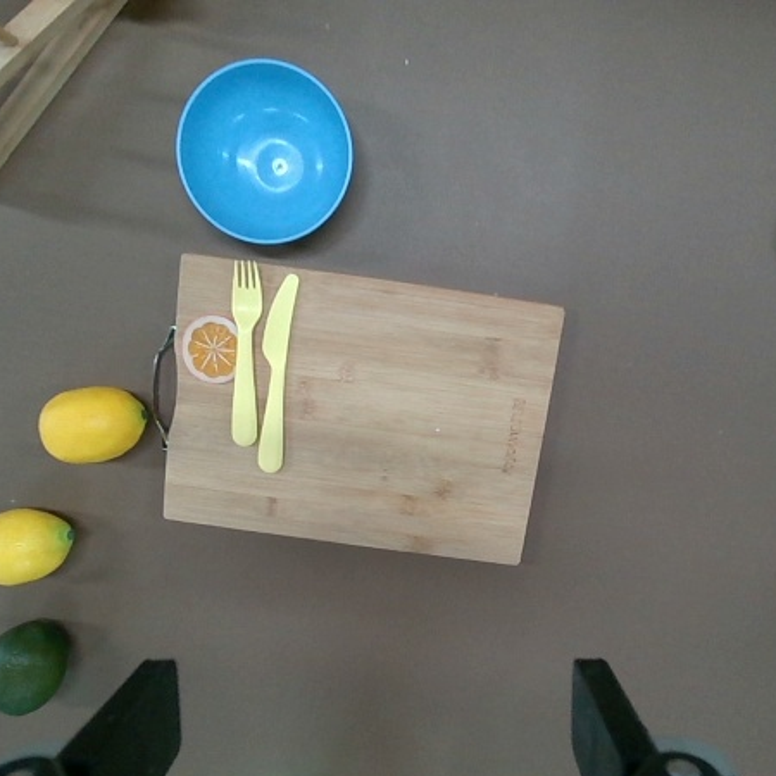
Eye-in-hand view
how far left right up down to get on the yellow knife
left by 11.1 centimeters and up by 10.5 centimeters

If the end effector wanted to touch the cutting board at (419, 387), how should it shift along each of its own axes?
right by 1.0 centimeters, up by 5.5 centimeters and forward by 42.9 centimeters

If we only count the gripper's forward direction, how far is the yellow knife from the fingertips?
about 41.8 centimeters

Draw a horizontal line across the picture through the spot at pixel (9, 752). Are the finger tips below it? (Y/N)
N

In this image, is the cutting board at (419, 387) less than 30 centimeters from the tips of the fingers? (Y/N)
N

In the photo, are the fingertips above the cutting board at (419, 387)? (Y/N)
N

